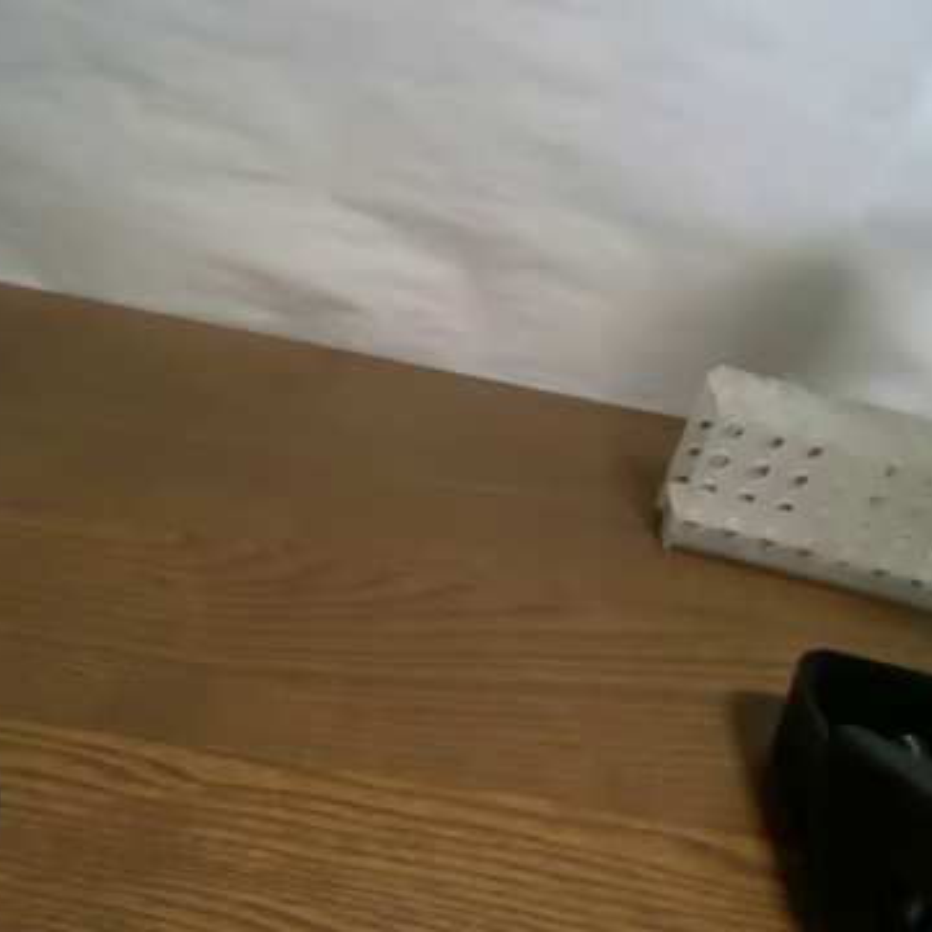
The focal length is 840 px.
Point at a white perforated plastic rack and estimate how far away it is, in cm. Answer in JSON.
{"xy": [847, 493], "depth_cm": 46.3}
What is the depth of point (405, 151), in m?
0.563
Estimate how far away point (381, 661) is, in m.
0.361
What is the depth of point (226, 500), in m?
0.440
